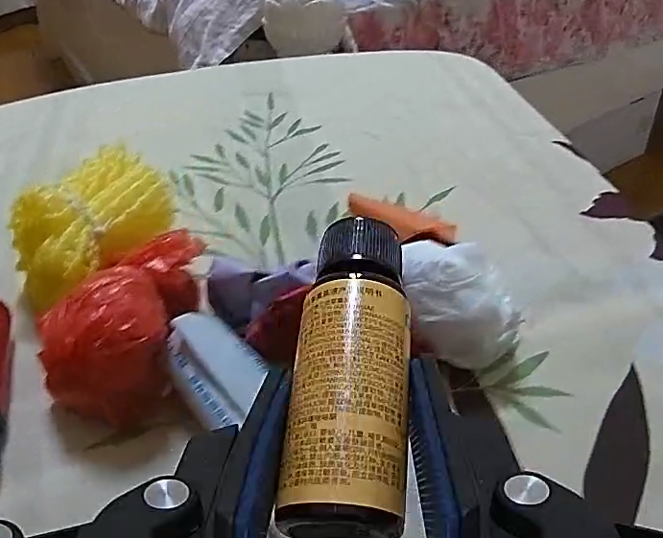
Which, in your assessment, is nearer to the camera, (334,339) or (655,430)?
(334,339)

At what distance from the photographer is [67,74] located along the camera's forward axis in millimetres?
1939

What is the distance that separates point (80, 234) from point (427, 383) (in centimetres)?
16.1

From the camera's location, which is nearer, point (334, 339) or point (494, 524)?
point (494, 524)

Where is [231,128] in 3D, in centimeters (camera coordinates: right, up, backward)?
(-6.2, 8.6, -35.2)

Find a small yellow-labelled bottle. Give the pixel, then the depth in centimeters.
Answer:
(343,408), 10.1 centimeters

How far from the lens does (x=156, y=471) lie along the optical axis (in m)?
0.184

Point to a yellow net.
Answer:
[86, 216]

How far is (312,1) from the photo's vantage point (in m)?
0.572

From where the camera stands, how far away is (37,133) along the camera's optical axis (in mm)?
351

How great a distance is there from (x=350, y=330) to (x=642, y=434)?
151 mm

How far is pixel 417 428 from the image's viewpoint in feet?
0.324

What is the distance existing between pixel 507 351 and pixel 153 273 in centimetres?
13.0

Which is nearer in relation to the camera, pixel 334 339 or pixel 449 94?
pixel 334 339

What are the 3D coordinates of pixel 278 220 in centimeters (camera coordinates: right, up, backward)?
(-2.6, 2.4, -28.5)

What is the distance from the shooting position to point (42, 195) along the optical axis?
0.216 m

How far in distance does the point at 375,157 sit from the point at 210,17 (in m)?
0.430

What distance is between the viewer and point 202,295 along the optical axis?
0.738ft

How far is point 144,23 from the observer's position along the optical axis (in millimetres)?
730

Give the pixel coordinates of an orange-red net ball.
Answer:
(107,348)
